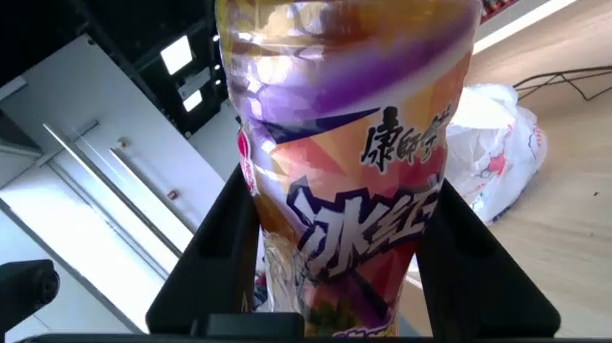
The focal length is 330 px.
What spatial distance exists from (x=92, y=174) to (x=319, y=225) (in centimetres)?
416.7

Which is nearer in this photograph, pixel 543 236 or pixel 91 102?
pixel 543 236

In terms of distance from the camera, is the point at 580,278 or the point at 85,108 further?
the point at 85,108

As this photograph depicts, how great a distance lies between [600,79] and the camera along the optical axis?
20.57 inches

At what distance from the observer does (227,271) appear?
7.6 cm

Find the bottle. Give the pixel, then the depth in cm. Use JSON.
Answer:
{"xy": [347, 162], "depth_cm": 7.2}

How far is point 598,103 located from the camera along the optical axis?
0.485 metres

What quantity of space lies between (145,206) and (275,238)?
4037mm

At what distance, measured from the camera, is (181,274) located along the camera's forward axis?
7.4 cm

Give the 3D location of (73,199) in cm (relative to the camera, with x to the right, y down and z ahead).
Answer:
(-246.3, 29.3, 348.4)

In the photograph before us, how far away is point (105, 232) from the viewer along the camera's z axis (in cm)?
348.7

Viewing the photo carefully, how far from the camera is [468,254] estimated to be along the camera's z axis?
0.268 feet

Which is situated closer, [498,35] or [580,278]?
[580,278]

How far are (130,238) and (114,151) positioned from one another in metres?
0.986

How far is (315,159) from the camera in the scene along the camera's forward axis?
0.239 feet

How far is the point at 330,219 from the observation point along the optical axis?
0.081 m

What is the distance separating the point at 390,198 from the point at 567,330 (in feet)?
1.039

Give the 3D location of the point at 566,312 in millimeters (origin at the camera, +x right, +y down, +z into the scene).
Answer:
(232, 126, 291)
